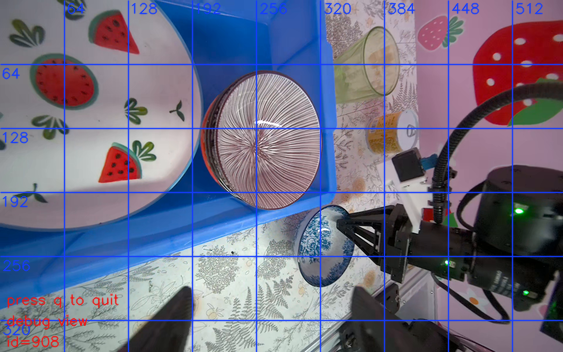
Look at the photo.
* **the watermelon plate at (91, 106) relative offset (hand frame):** left 156 mm, up 68 mm, forward 123 mm
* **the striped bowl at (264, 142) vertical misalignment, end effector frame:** up 30 mm
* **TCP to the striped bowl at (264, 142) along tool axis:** 145 mm
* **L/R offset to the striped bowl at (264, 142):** left 7 mm
